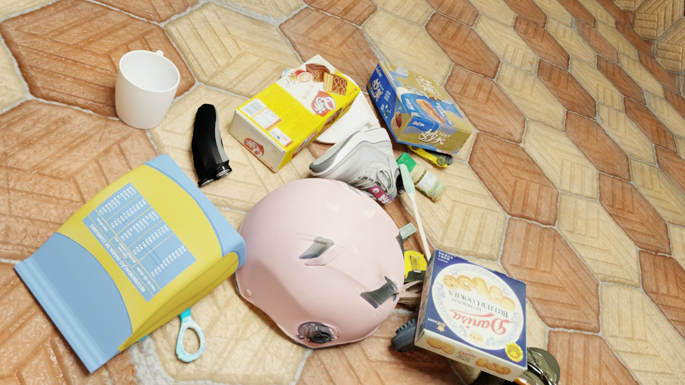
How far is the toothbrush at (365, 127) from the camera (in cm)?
91.8
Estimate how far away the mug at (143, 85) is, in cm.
72.8
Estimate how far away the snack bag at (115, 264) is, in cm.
56.6
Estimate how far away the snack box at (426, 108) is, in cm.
102.6
